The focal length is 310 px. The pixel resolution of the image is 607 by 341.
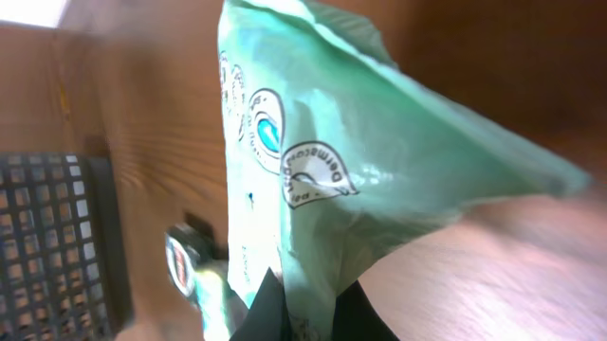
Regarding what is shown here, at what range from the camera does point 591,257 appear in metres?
0.10

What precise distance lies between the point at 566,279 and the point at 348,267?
9.1 cm

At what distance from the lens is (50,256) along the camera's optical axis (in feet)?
1.51

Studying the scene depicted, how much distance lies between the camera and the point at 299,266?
0.229 ft

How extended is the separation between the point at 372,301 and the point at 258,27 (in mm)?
150

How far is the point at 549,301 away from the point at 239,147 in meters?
0.12

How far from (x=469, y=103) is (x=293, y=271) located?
99mm

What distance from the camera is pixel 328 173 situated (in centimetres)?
7.0

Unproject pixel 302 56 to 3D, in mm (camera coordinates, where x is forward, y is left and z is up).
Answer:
(76, 0, 28)

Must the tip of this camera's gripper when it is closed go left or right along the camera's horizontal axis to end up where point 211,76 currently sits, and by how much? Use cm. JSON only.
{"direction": "left", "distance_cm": 7.4}

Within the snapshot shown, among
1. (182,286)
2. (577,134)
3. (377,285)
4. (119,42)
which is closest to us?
(577,134)

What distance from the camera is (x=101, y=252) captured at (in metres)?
0.52

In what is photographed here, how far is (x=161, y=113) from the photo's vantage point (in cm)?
34.1

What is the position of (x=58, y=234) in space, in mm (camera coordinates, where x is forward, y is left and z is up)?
(466, 371, -100)

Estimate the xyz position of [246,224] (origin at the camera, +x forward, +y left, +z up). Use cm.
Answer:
(10.1, 1.8, -1.8)

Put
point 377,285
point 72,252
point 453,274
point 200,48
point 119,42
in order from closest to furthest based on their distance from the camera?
point 453,274, point 377,285, point 200,48, point 119,42, point 72,252

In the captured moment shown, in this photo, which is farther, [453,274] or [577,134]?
[453,274]

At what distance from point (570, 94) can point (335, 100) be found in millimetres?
86

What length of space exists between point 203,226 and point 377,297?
0.647ft

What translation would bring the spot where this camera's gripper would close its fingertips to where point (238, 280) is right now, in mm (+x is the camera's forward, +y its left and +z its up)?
(24, 24, -9)

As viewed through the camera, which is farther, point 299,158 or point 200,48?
point 200,48

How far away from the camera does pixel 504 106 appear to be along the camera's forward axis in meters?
0.11

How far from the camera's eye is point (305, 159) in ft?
0.23

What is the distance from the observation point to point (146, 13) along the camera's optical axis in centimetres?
33.6

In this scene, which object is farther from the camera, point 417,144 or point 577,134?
point 577,134

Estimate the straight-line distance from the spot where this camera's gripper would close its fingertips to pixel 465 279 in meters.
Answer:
0.08

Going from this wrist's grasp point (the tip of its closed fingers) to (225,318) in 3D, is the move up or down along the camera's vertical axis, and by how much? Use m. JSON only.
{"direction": "down", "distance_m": 0.083}
